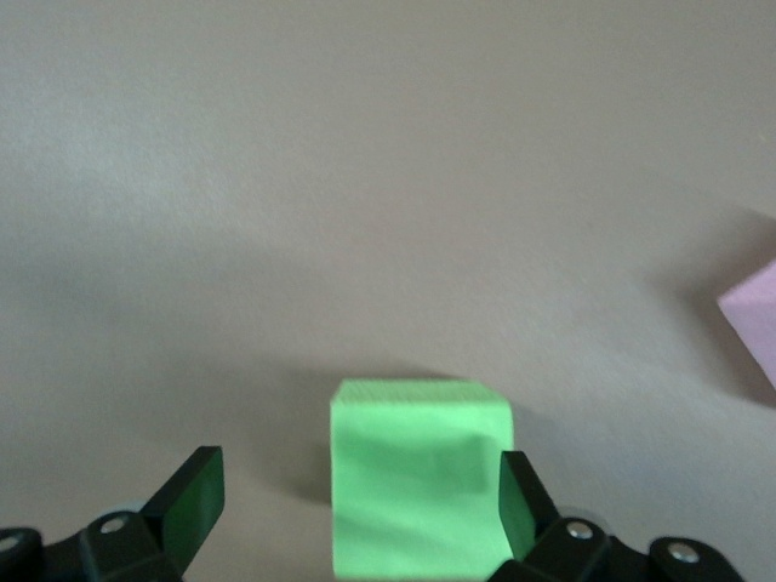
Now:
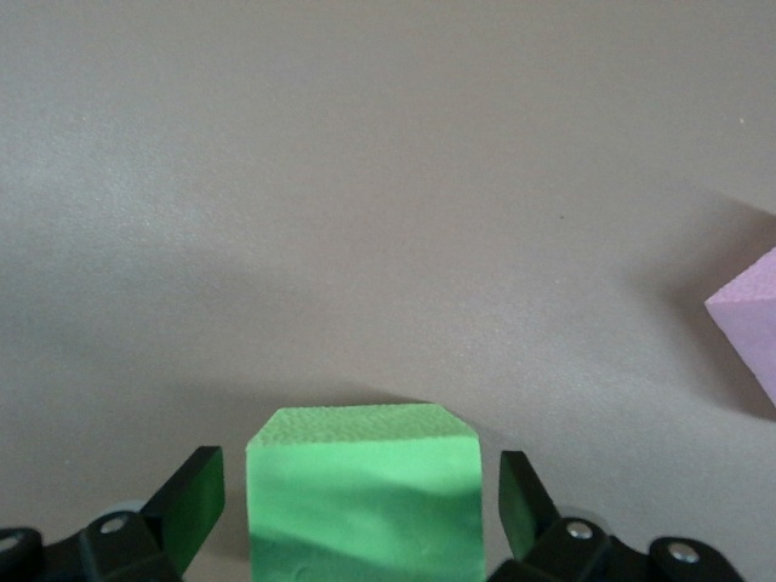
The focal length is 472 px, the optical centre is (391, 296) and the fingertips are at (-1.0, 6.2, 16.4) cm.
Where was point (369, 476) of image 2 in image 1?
[425, 432]
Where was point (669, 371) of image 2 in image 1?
[682, 361]
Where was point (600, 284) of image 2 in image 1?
[623, 283]
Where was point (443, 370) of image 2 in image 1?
[482, 353]
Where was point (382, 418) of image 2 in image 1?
[432, 391]
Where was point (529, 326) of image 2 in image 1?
[557, 318]
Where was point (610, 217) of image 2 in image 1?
[633, 224]
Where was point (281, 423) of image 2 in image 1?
[352, 390]
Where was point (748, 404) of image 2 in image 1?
[754, 393]
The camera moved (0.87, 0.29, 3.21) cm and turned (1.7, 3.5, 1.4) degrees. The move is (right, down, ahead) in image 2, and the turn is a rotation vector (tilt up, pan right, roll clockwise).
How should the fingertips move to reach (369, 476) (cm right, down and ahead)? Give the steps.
Match in image 1: (425, 432)
Lens distortion: small
With the camera's turn undone = (425, 432) rotated by (-1.7, -3.5, -1.4) degrees = (400, 446)
Shift in x = 400 - 369 = 31 px
Pixels from centre = 400 - 391 = 9 px
Depth = (focal length * move right - pixels from centre * move ahead) / shift = (472 * 0.87 - 9 * 3.21) / 31 = (410.64 - 28.89) / 31 = 381.75 / 31 = 12.3 cm
Right of the camera = (x - centre x) * depth / focal length = (369 - 391) * 12.3 / 472 = -0.6 cm
Down from the camera = (y - centre y) * depth / focal length = (476 - 296) * 12.3 / 472 = 4.7 cm
Offset = (right, down, depth) - fingertips = (-0.6, 4.7, 12.3) - (-1.0, 6.2, 16.4) = (0.4, -1.5, -4.1) cm
Would closing now pinch that exact spot? no
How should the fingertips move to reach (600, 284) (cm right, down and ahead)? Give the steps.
Match in image 1: (623, 283)
Lens distortion: small
With the camera's turn undone = (623, 283) rotated by (-1.7, -3.5, -1.4) degrees = (588, 292)
Shift in x = 588 - 600 = -12 px
Pixels from centre = 588 - 391 = 197 px
Depth = (focal length * move right - pixels from centre * move ahead) / shift = (472 * 0.87 - 197 * 3.21) / (-12) = (410.64 - 632.37) / (-12) = -221.73 / (-12) = 18.5 cm
Right of the camera = (x - centre x) * depth / focal length = (600 - 391) * 18.5 / 472 = 8.2 cm
Down from the camera = (y - centre y) * depth / focal length = (284 - 296) * 18.5 / 472 = -0.5 cm
Offset = (right, down, depth) - fingertips = (8.2, -0.5, 18.5) - (-1.0, 6.2, 16.4) = (9.2, -6.7, 2.1) cm
Would closing now pinch that exact spot? no
